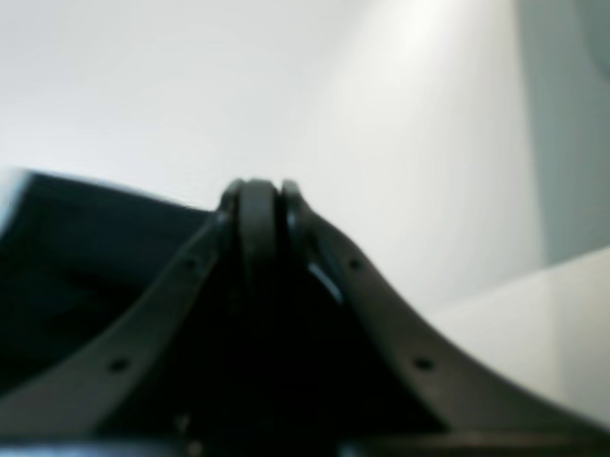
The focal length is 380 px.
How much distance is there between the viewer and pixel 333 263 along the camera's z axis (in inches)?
3.32

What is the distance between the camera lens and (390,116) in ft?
0.949

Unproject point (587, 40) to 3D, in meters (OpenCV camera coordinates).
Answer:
(0.263, -0.176, 0.374)

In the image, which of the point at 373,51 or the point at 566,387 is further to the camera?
the point at 373,51

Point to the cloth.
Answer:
(61, 261)

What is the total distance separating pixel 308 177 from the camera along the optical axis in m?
0.255

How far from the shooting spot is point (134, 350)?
5.8cm

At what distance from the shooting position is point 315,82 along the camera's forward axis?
0.952 feet

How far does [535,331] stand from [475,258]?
55 millimetres

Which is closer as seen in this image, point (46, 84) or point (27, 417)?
point (27, 417)

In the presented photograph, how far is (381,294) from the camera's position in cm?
7.4

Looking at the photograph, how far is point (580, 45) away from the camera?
1.213 ft

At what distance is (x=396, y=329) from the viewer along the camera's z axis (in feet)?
0.215

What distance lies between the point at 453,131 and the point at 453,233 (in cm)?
8.5

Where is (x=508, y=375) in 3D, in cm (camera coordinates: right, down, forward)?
(11.7, 8.5, 22.6)

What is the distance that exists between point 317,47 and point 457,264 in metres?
0.197

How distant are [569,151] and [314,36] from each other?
0.719 ft

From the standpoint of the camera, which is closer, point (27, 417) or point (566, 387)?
point (27, 417)
